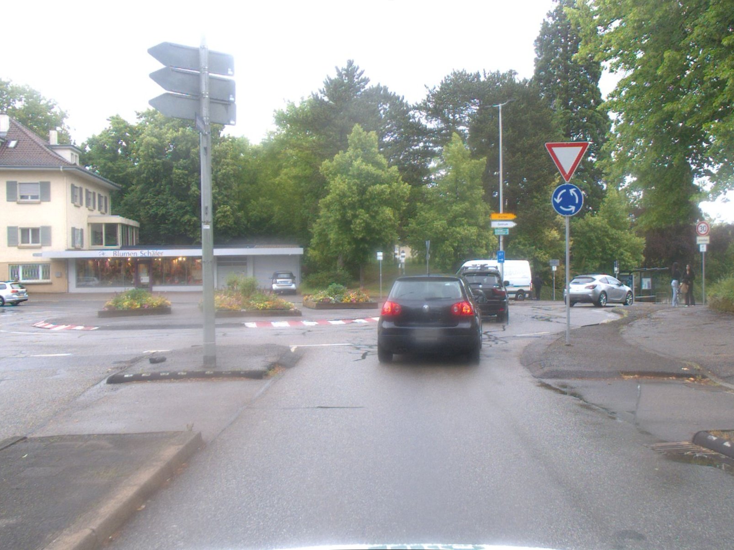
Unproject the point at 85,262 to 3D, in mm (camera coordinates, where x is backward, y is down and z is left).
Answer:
(-56501, -916, 21251)

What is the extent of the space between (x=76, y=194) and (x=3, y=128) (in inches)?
306

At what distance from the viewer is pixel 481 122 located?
67.0 meters

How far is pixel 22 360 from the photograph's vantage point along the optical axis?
47.0ft

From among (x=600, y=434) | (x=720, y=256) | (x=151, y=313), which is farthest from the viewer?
(x=720, y=256)

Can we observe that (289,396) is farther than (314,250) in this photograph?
No

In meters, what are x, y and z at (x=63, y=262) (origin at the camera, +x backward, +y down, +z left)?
(-56.07, -0.91, 22.72)

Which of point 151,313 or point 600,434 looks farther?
point 151,313

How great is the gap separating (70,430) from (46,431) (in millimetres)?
230

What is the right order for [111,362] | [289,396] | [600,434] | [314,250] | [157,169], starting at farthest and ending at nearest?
[157,169], [314,250], [111,362], [289,396], [600,434]

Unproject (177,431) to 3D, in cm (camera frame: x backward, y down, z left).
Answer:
(-668, 134, 169)

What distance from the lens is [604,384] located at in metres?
9.97

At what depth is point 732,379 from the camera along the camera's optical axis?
417 inches

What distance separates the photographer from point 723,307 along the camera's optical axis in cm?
2334

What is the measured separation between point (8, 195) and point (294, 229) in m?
26.8

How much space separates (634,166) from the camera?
21291 millimetres

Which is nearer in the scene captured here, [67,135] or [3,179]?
[3,179]

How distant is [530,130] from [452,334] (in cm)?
5003

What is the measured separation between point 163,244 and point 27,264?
10.9 m

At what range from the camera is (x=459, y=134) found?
59062mm

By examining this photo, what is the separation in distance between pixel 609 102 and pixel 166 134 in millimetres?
53714

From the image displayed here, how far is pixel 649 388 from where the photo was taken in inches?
380

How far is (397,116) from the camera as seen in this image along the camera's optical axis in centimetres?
6986
